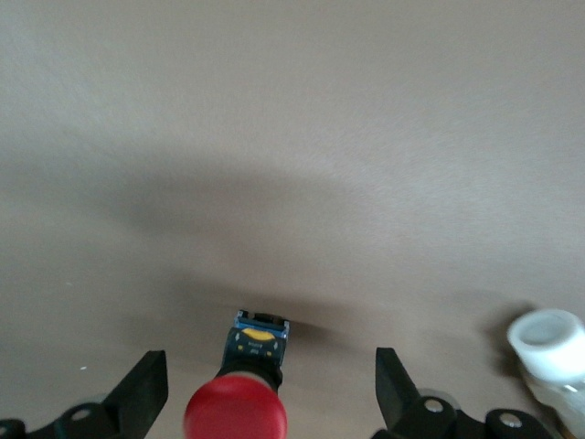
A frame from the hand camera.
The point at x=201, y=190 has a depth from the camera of 19.6 cm.
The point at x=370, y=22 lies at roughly 18.5 cm from the camera.
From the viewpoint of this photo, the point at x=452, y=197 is 19.6 cm away.
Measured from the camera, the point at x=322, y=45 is 18.6 cm away.
